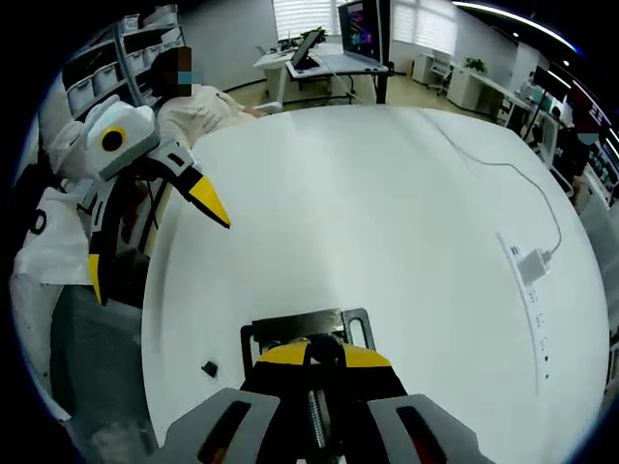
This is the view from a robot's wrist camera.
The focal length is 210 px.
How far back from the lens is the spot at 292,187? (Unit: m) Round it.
Around 0.30 meters.
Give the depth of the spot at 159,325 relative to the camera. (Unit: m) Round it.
Around 0.20 meters.
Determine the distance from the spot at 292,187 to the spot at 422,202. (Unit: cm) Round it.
Around 20 centimeters.
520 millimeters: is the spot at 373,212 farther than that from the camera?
No.
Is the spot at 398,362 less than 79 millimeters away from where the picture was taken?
No.
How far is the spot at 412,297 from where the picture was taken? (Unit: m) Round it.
Around 0.21 meters.
